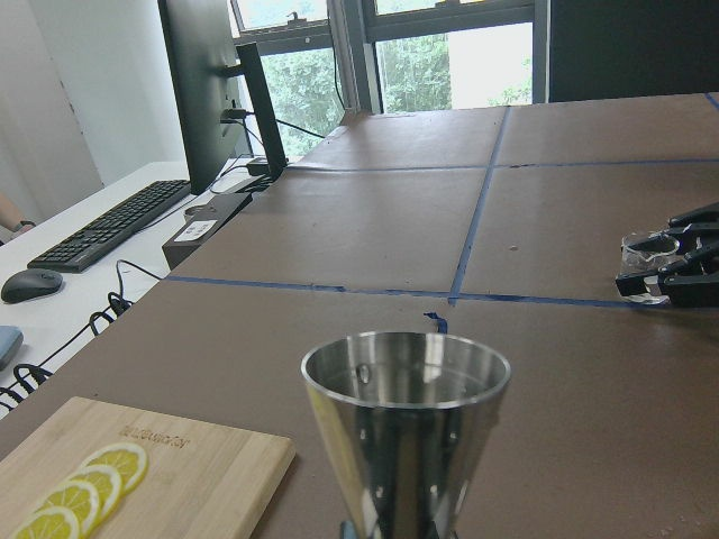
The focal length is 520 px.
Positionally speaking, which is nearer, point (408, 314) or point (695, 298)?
point (695, 298)

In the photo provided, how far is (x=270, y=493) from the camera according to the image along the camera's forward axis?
384mm

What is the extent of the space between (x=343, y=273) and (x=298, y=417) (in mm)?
243

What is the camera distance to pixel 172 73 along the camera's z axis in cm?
79.3

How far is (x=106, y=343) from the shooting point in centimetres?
60.1

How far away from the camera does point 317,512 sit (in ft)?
1.23

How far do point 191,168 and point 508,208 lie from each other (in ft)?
1.68

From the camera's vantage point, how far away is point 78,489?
384 millimetres

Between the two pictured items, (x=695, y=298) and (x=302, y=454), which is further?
(x=695, y=298)

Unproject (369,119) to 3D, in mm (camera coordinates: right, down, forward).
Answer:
(22, -380, 1297)

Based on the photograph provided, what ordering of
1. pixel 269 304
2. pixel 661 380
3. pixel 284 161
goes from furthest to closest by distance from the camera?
pixel 284 161, pixel 269 304, pixel 661 380

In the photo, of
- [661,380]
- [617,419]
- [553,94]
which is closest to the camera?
[617,419]

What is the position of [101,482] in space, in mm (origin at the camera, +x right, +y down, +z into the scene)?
(-194, 158, 391)

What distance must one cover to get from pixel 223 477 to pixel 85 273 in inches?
30.30

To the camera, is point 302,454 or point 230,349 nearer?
point 302,454

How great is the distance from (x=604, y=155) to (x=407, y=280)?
475 mm

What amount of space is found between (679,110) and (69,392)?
113.0 cm

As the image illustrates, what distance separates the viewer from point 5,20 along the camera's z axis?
6.188 feet

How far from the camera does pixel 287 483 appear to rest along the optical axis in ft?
1.31

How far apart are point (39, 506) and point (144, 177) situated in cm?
125.9

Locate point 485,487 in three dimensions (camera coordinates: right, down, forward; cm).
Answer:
(8.9, 15.3, 37.1)

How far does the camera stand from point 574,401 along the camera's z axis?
16.79 inches

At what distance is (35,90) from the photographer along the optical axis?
2.01 metres
